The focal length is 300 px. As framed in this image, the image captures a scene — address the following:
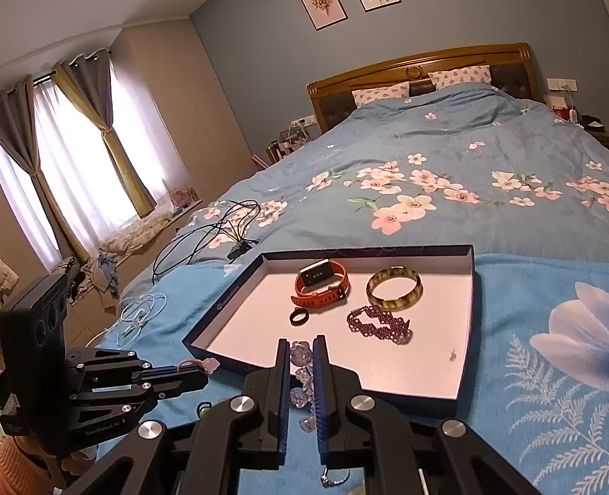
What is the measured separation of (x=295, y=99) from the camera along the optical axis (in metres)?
2.457

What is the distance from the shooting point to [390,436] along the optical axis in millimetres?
58

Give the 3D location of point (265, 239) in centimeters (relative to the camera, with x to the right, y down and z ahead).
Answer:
(-9.7, -2.1, 73.1)

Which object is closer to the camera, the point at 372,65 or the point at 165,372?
the point at 165,372

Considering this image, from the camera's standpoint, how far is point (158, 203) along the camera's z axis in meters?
2.528

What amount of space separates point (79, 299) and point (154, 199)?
46.75 inches

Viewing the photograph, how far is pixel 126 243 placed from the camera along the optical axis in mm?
1997

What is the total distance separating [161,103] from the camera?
2.184 meters

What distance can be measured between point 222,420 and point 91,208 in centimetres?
268.9

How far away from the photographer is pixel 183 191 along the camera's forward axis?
8.481ft

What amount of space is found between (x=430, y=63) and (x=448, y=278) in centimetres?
205.4

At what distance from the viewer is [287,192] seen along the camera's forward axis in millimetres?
1137

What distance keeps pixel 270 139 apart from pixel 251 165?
1.241 feet

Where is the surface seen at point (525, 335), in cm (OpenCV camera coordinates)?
(19.3, 7.1, 19.6)

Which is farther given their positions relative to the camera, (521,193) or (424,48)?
(424,48)

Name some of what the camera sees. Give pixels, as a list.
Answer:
- tray [466,327]

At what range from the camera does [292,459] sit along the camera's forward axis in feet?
0.609

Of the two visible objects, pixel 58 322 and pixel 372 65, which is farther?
pixel 372 65
